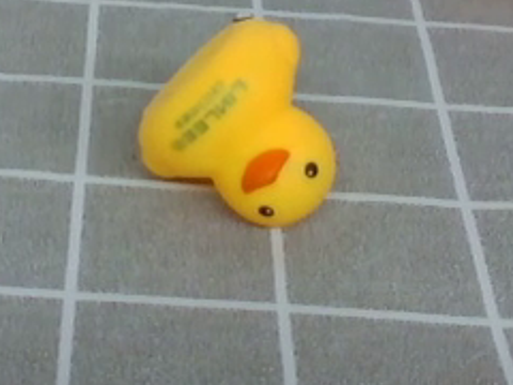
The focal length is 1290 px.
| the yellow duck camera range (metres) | 0.302 |
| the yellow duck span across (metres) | 0.043 |
